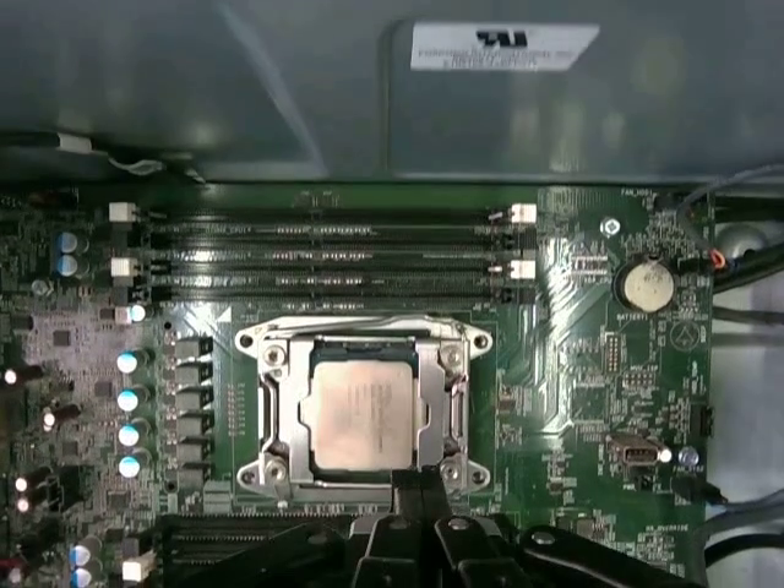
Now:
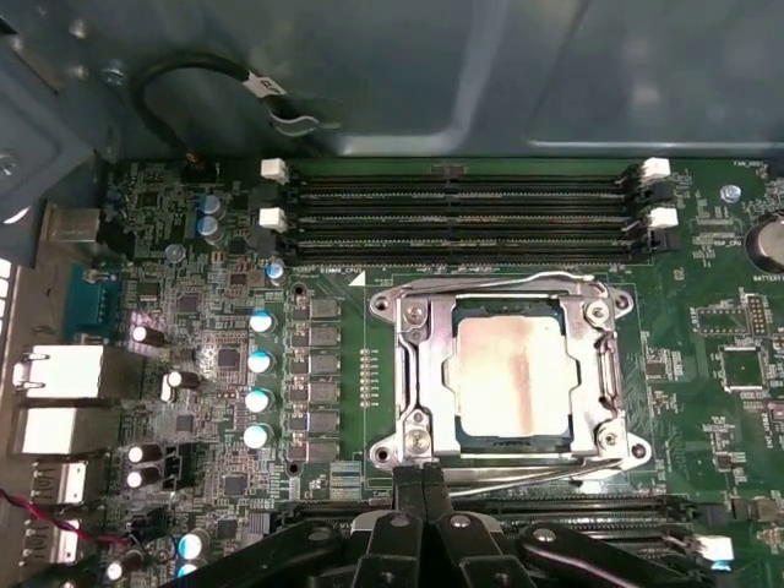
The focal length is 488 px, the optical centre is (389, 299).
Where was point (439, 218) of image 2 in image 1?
[302, 255]
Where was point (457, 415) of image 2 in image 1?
[311, 450]
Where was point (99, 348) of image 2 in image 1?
out of view
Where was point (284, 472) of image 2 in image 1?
[163, 489]
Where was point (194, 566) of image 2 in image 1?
[87, 570]
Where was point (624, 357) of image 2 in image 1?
[478, 393]
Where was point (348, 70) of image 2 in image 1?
[168, 135]
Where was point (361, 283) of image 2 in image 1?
[228, 319]
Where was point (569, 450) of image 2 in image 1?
hidden
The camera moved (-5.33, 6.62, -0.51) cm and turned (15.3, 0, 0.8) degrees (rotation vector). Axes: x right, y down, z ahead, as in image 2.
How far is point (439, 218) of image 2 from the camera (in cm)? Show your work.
In image 1: (302, 255)
Lens distortion: small
Corrected for the turn = (302, 255) rotated by (-15.3, 0, -0.8) degrees = (301, 388)
Shift in y = 388 - 218 = 170 px
Pixels from centre = 388 - 299 = 89 px
Depth = (focal length * move down - pixels from centre * move ahead) / shift = (488 * 6.62 - 89 * (-0.51)) / 170 = (3230.56 - (-45.39)) / 170 = 3275.95 / 170 = 19.3 cm
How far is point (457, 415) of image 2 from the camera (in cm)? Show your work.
In image 1: (311, 450)
Lens distortion: small
Corrected for the turn = (311, 450) rotated by (-15.3, 0, -0.8) degrees = (304, 611)
Shift in y = 611 - 415 = 196 px
Pixels from centre = 611 - 299 = 312 px
Depth = (focal length * move down - pixels from centre * move ahead) / shift = (488 * 6.62 - 312 * (-0.51)) / 196 = (3230.56 - (-159.12)) / 196 = 3389.68 / 196 = 17.3 cm
